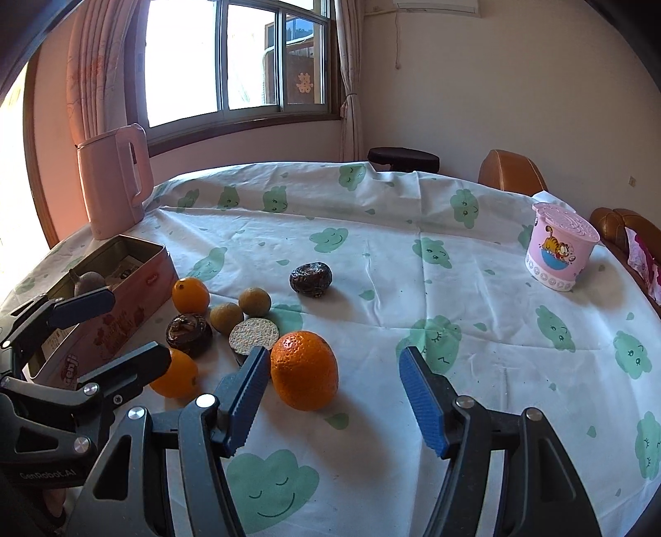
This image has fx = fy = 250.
1. Relative position in the image: is the dark round fruit at 310,278 right or left of the box at 139,271?
Right
2. Measured against the small orange fruit at 304,364, does the box at 139,271 sit left or right in the frame?
Left
3. Benchmarked against the small orange fruit at 304,364, is the box at 139,271 farther or closer from the viewer's standpoint?
Farther
4. To get to the small orange fruit at 304,364, does the box at 139,271 need to travel up or down in the frame?
Down
5. Seen from the camera, does the small orange fruit at 304,364 have to move closer or farther to get over to the dark round fruit at 310,278?
Farther
6. The dark round fruit at 310,278 narrower than 0.019 m? (Y/N)
N
7. Using the dark round fruit at 310,278 as the origin, is the small orange fruit at 304,364 up or down along the image's vertical axis?
Down
